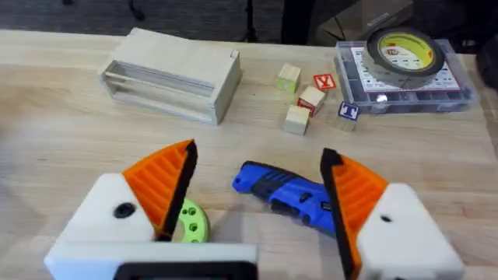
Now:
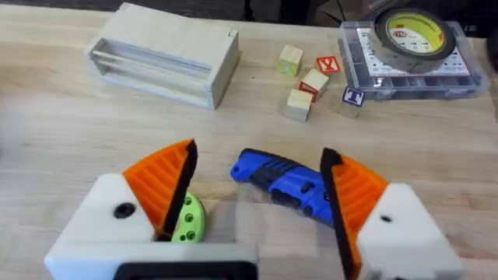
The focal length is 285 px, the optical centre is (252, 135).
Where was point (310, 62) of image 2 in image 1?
[308, 79]
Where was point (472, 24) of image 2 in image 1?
[470, 39]
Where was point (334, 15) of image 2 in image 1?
[335, 34]
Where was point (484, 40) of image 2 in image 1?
[474, 56]
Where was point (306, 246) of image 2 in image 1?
[306, 254]
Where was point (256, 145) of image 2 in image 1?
[256, 158]
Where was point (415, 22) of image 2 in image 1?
[405, 40]
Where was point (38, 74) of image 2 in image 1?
[54, 94]
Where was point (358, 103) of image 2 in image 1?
[353, 117]
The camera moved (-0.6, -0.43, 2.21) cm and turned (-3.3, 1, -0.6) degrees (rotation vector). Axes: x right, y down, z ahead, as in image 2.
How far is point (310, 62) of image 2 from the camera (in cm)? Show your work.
Same point in image 1: (308, 79)
Lens distortion: small
With the camera's turn undone = (308, 79) rotated by (3.3, -1, 0.6) degrees = (304, 63)
Shift in x = 304 - 310 = -6 px, too small to triangulate
Depth by eye ~ 45.5 cm
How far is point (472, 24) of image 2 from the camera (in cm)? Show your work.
Same point in image 1: (470, 39)
Lens distortion: small
With the camera's turn undone = (470, 39) rotated by (3.3, -1, 0.6) degrees = (468, 24)
Shift in x = 468 - 472 = -4 px, too small to triangulate
Depth by eye ~ 160.0 cm
